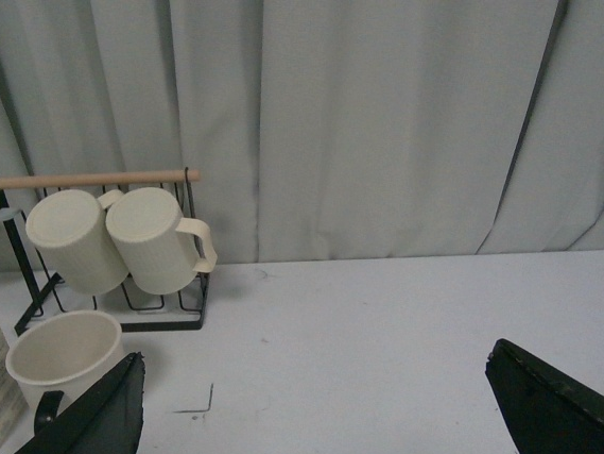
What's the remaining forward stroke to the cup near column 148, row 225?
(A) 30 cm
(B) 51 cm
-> A
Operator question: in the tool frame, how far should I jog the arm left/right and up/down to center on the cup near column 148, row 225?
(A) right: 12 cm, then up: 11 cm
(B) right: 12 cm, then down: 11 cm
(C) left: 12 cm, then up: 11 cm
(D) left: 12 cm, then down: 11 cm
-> D
